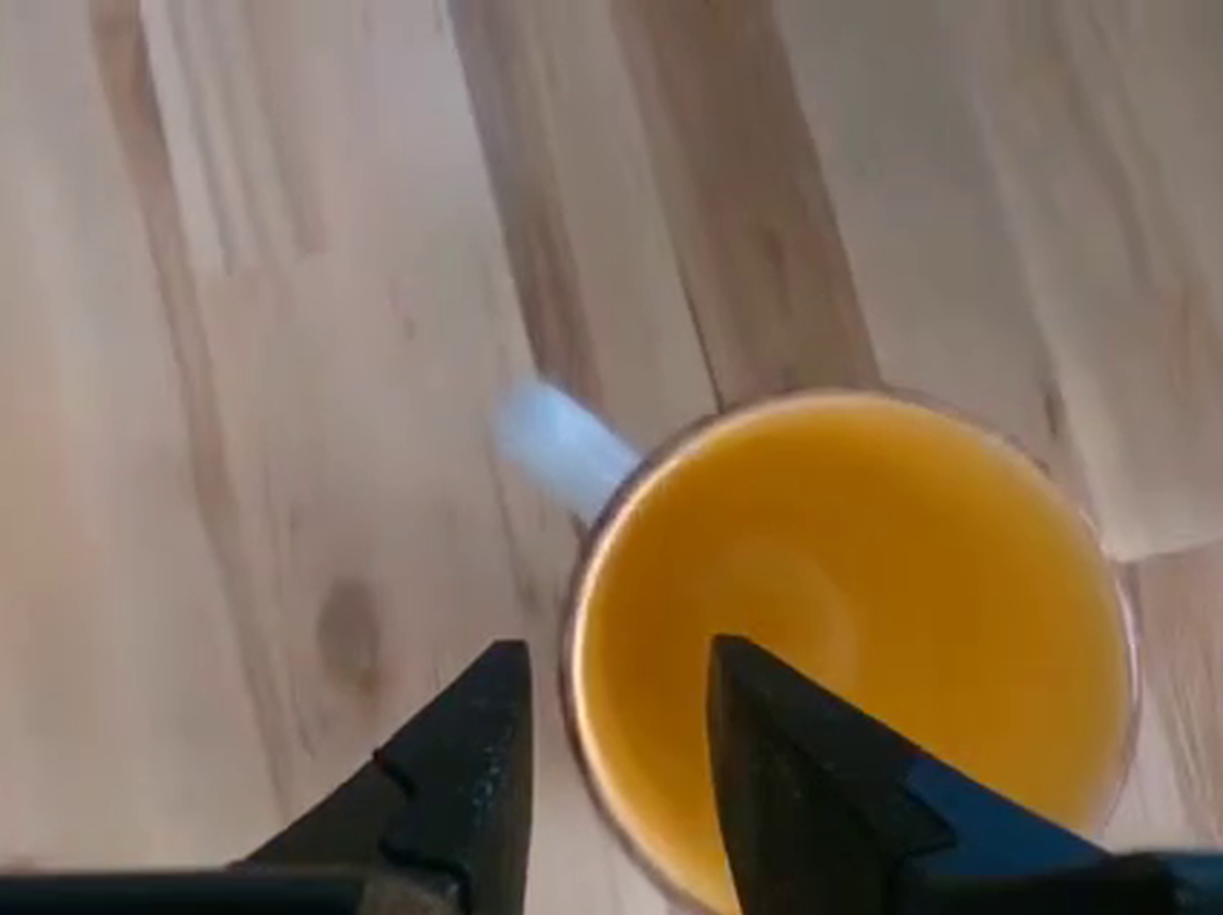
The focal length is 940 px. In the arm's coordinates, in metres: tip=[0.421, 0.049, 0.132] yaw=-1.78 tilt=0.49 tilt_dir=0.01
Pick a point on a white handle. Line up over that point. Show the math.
White handle: pixel (559, 444)
Going straight down, the gripper lands at: (635, 653)
Error right in the image ≈ -0.020 m
Error up in the image ≈ 0.056 m
Image right, in the arm's axes = (cos(yaw), sin(yaw)) = (cos(-1.78), sin(-1.78)) = (-0.208, -0.978)
Image up, in the arm's axes = (-sin(yaw), cos(yaw)) = (0.978, -0.208)
Move = error right × image right + error up × image up = -0.020 × (-0.208, -0.978) + 0.056 × (0.978, -0.208) = (0.059, 0.008) m
New position = tip + move = (0.421, 0.049) + (0.059, 0.008) = (0.480, 0.057) m
Length of the move = √(0.059² + 0.008²) = 0.060 m
Lined up to begin with (within 0.02 m)? 0.060 ≥ 0.02, so no
